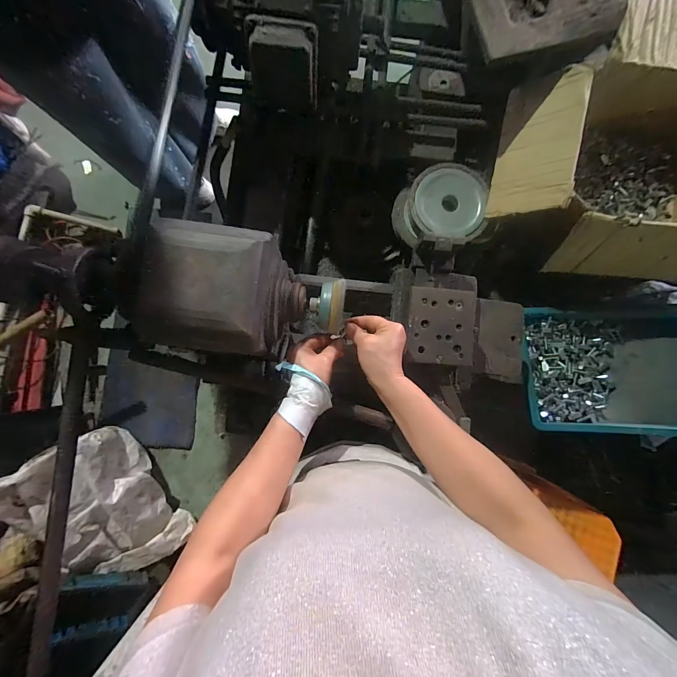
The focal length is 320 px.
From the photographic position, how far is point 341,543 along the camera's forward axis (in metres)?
0.209

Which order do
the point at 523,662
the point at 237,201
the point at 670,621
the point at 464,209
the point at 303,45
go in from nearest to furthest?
the point at 523,662 < the point at 303,45 < the point at 464,209 < the point at 237,201 < the point at 670,621

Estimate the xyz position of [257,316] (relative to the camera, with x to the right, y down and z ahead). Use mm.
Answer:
(-92, -25, 371)

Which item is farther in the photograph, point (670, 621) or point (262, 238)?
point (670, 621)

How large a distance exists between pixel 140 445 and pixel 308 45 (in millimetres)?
1331

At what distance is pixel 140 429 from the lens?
51.22 inches

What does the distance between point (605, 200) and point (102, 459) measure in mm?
1520

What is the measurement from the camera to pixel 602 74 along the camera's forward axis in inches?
21.97

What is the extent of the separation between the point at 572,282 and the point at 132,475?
1.401 metres

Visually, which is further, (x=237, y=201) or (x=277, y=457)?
(x=237, y=201)

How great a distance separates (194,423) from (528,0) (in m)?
1.504

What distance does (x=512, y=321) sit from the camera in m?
0.562

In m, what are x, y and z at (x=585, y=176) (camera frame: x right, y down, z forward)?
(0.519, -0.341, 0.683)

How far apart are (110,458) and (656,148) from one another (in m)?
1.654

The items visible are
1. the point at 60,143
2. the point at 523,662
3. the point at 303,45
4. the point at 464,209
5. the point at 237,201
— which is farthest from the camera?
the point at 60,143

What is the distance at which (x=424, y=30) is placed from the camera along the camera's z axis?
70.0 cm

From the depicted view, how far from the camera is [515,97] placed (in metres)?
0.623

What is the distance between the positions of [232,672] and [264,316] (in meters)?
0.296

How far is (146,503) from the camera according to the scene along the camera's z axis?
112.6 centimetres

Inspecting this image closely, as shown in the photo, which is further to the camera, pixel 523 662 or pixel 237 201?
pixel 237 201

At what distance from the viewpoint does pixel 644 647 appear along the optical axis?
0.165m

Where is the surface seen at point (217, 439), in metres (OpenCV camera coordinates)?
(-0.477, 0.397, 1.282)

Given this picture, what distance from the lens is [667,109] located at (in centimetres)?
61.2
